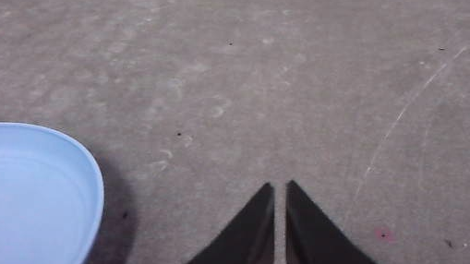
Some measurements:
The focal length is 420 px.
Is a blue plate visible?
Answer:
Yes
